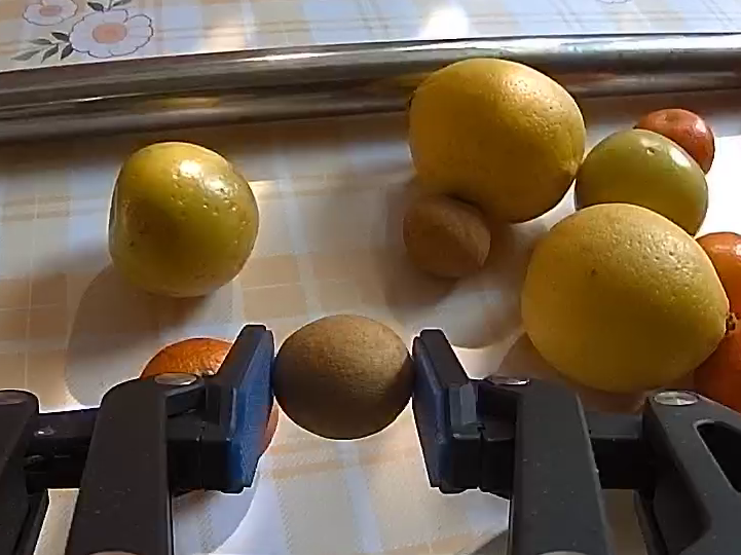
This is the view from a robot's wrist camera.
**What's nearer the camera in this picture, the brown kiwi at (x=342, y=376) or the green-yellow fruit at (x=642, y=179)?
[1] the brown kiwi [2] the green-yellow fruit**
1

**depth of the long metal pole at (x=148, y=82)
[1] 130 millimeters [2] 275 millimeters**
2

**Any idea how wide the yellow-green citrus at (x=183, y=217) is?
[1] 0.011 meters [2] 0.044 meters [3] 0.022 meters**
2

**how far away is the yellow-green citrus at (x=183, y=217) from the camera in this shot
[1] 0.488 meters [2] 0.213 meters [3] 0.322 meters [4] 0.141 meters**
2

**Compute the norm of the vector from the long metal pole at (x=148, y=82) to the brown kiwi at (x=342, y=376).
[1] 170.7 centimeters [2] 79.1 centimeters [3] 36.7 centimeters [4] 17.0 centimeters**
4

